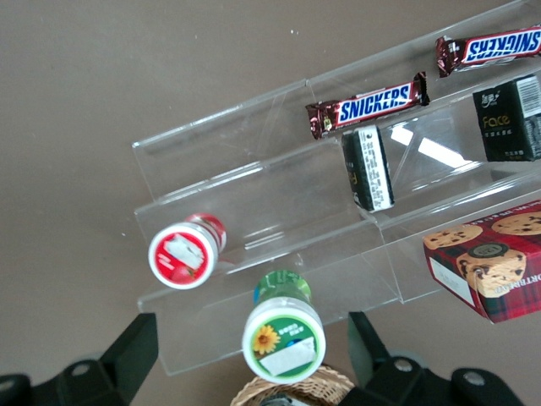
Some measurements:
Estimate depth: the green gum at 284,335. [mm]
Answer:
Roughly 210 millimeters from the viewpoint.
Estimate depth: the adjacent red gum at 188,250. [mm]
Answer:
Roughly 268 millimeters from the viewpoint.
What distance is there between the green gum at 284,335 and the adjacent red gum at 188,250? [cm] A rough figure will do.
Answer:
approx 11 centimeters
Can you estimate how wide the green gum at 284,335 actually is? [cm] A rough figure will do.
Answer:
That'd be about 5 centimeters.
